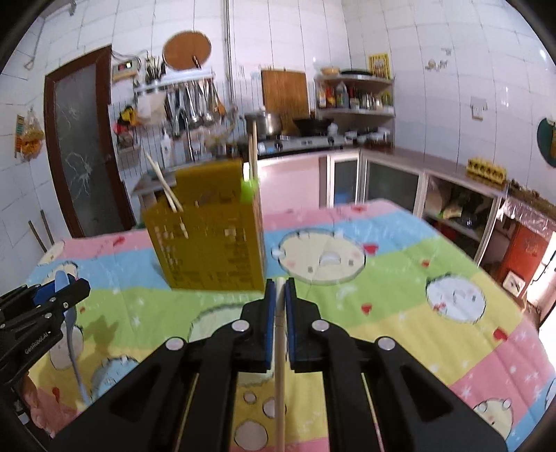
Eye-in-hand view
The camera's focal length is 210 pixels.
Query: The spot at pixel <190, 329> is how far from the camera?
[A] 34.8 cm
[B] 22.7 cm
[C] 53.4 cm
Result: B
Query: How far does the spot at pixel <139, 212> lie from the point of view of this shot?
[A] 142.3 cm
[B] 279.9 cm
[C] 550.9 cm
[D] 1084.0 cm
Result: A
Query: Along the optical axis, what's the offset from the spot at pixel <312, 344> to the spot at pixel <154, 259>?
[A] 28.8 cm
[B] 62.4 cm
Result: A
Query: How far does the camera sit from the spot at pixel <132, 362>?
[A] 17.2 cm
[B] 7.8 cm
Result: A
Query: How far back from the lens is the spot at pixel <292, 306>?
[A] 5.0 cm
[B] 8.9 cm
Result: B
Query: How far from the spot at pixel <292, 306> is the spot at pixel <139, 212>?
[A] 411.0 cm
[B] 173.2 cm
[C] 633.2 cm
[D] 266.8 cm
Result: B
